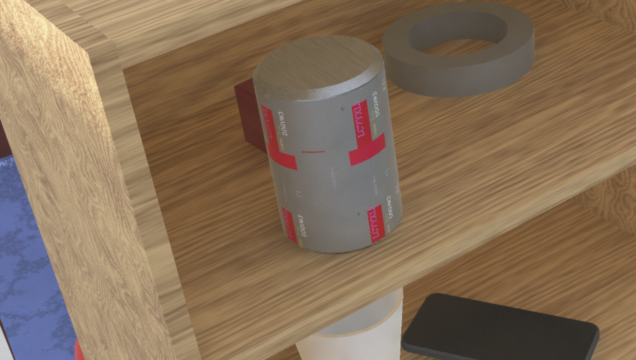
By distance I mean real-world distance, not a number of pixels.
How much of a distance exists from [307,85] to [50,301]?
814 millimetres

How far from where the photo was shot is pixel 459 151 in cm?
70.1

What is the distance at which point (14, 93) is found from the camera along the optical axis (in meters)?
0.638

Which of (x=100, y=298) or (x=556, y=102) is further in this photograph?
(x=556, y=102)

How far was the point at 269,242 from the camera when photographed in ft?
2.118

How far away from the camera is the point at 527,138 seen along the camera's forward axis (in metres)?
0.702

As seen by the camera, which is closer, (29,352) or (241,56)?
(241,56)

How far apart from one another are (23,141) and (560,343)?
1.359 ft

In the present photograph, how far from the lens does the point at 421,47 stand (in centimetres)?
83.3

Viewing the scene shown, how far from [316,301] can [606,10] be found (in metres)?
0.380

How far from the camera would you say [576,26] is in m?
0.830

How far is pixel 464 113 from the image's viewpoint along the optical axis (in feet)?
2.435

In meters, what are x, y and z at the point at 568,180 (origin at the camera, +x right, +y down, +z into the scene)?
(0.154, 0.000, 0.654)

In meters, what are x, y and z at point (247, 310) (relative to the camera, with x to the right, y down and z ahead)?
(-0.039, 0.073, 0.594)

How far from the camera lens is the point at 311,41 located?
61.7 centimetres

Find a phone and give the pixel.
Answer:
(495, 332)

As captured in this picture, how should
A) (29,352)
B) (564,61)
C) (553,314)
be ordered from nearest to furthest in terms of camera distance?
(564,61) < (553,314) < (29,352)

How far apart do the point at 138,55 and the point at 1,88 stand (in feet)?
0.793
